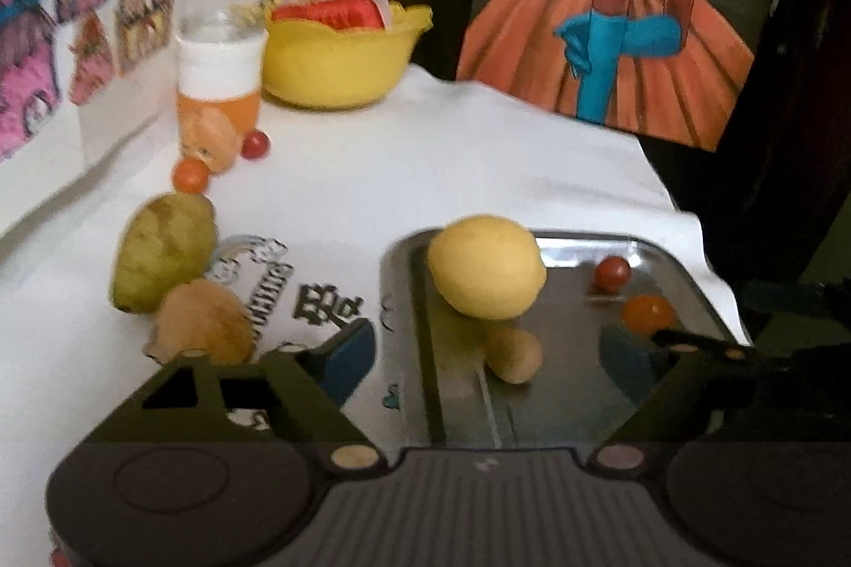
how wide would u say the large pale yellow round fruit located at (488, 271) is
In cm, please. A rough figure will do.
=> 6 cm
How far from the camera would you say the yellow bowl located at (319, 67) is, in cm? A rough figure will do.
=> 39 cm
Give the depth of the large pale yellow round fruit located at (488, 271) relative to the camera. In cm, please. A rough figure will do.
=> 23 cm
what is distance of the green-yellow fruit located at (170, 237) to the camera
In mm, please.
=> 182 mm
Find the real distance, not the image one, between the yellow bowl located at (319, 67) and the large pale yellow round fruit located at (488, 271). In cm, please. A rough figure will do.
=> 28 cm
